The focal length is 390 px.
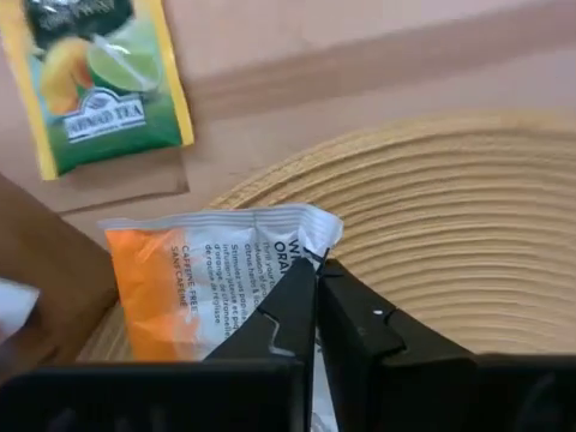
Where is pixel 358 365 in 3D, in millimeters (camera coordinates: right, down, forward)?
(12, 26, 69)

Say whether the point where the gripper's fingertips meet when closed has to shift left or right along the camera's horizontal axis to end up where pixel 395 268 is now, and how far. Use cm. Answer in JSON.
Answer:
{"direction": "right", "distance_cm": 3.3}

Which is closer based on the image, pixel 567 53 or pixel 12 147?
pixel 567 53

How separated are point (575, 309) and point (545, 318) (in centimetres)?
1.2

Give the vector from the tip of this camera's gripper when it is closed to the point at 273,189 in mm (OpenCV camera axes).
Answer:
(-16, -29, 46)

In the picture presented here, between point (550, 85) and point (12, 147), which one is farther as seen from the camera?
point (12, 147)

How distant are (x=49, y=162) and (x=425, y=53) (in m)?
0.152

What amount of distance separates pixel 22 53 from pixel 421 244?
0.576 ft

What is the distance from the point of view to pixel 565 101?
14.2 centimetres

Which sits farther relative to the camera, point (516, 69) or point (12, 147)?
point (12, 147)

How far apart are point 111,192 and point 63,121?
33mm

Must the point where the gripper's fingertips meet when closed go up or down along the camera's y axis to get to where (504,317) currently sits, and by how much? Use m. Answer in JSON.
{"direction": "down", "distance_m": 0.023}

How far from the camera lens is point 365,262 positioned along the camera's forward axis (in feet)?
0.520

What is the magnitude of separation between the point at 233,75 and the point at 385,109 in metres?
0.059

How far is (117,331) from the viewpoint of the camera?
0.544 feet

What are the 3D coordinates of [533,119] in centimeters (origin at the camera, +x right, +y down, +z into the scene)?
(9.1, -3.6, 14.4)

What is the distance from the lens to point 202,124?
153 mm

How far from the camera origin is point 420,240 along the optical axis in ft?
0.508

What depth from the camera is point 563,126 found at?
14.3 centimetres

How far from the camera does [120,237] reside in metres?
0.113

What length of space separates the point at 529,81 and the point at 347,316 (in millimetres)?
123

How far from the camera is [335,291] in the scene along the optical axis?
8.5cm

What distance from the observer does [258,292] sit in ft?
0.363

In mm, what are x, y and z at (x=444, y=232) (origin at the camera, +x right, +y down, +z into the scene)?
(61, 6, 153)

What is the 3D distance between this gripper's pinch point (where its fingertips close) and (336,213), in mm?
50
